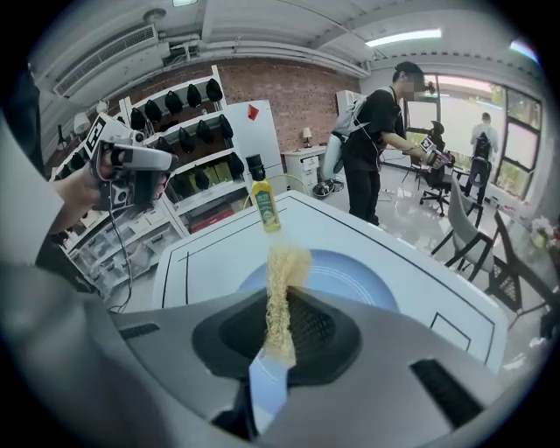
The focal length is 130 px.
### How far off is pixel <355, 199> from whoever took this picture? Give it in feet.
3.3

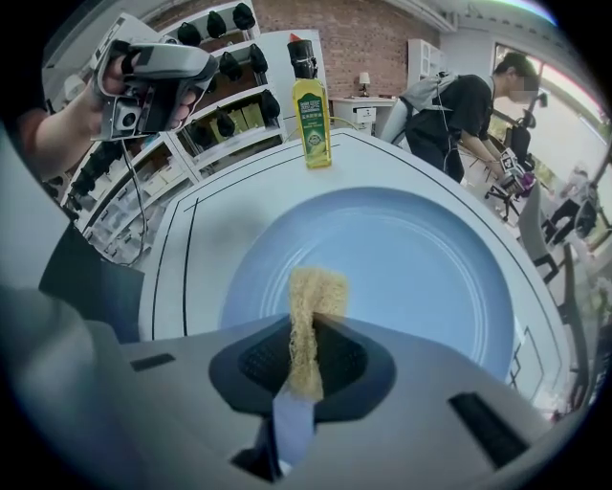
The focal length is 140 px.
### How far off is the thin yellow sponge at <316, 286> from whoever took this picture? Give it in feet.
0.3

